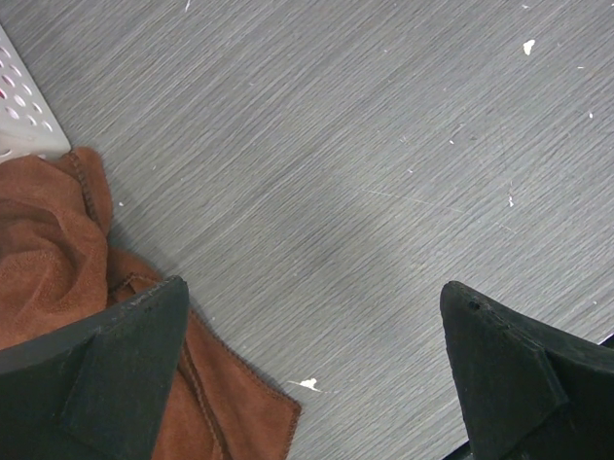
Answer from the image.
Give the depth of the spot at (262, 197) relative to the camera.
0.301 meters

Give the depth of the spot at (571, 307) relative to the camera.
0.280 meters

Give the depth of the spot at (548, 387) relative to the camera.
0.074 meters

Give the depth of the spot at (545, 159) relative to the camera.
0.281 meters

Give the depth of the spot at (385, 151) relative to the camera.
0.292 meters

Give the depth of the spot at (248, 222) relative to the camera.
0.302 meters

